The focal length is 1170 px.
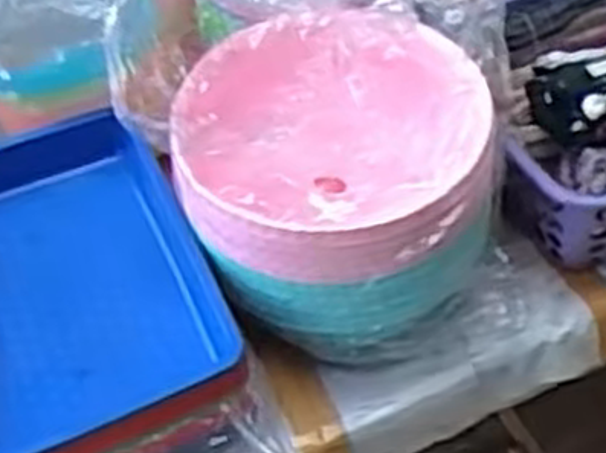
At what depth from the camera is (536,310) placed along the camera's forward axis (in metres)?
1.122

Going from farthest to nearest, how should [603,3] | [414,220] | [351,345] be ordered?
[603,3]
[351,345]
[414,220]

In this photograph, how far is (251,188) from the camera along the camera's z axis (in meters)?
1.000

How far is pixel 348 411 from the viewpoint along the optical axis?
1115 mm

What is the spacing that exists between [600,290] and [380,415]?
25.8 centimetres

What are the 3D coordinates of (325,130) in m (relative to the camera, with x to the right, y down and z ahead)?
(0.022, -0.092, 1.118)

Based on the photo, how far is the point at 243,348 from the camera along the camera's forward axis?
101.1cm

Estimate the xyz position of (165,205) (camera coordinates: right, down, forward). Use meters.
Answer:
(-0.128, -0.020, 1.113)

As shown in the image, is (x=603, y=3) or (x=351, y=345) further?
(x=603, y=3)

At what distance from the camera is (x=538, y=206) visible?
3.682 feet

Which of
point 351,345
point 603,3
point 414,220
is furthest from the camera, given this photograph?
point 603,3

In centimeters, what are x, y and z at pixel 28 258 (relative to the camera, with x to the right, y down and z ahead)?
(-25.4, 2.9, 111.7)

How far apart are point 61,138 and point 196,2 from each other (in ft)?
0.636

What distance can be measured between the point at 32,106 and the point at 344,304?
0.372 meters

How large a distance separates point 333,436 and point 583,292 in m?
0.297

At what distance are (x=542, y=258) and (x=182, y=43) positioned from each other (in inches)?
16.44

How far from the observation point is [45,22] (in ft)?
3.615

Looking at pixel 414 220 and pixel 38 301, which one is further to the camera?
pixel 38 301

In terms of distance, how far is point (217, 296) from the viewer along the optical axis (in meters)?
1.066

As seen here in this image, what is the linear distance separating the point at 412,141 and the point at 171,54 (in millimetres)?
237

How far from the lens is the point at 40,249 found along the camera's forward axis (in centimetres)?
112.0

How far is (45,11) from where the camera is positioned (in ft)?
3.597

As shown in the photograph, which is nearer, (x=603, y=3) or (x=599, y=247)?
(x=599, y=247)
